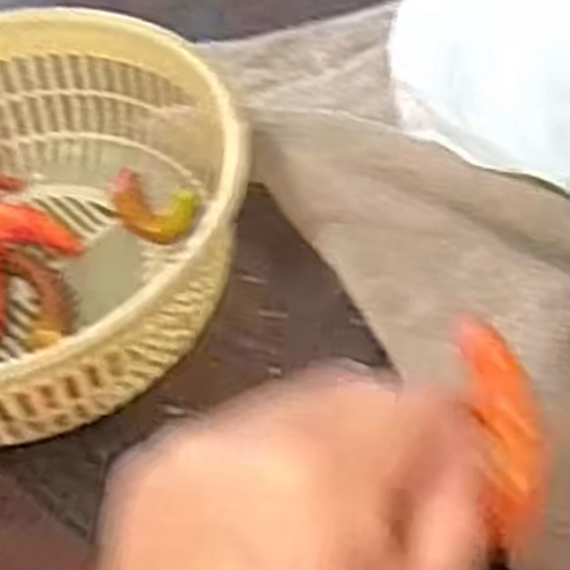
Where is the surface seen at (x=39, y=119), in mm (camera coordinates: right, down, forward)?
(-114, -77, 513)

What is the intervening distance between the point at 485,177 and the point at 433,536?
220mm

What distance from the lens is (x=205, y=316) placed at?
16.73 inches

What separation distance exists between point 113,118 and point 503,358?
0.29 m

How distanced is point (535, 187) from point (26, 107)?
0.23 m

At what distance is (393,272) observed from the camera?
43.3 cm

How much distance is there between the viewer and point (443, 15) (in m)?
0.44

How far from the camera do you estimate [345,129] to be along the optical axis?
46.5cm

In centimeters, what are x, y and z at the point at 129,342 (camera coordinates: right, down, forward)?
(-5.3, 1.9, 38.7)

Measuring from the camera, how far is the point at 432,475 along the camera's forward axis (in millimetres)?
261

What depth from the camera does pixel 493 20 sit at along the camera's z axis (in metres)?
0.42

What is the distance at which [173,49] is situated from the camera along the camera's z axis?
1.481ft

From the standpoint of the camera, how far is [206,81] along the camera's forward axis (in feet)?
1.46

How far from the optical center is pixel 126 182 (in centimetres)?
48.7

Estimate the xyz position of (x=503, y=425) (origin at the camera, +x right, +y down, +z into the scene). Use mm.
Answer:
(53, 34, 276)

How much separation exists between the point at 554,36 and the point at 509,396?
17.6 cm

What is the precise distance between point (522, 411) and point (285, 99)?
0.28 meters
